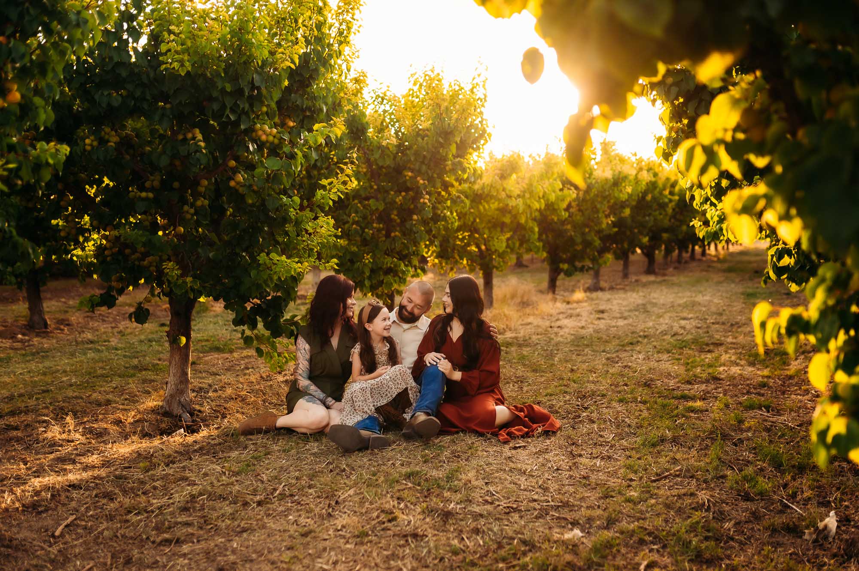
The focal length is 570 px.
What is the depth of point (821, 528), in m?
3.56
